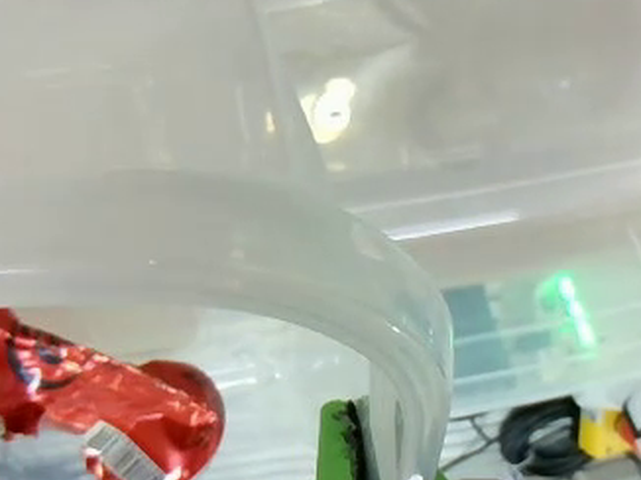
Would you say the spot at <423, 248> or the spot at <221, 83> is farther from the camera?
spot at <423, 248>
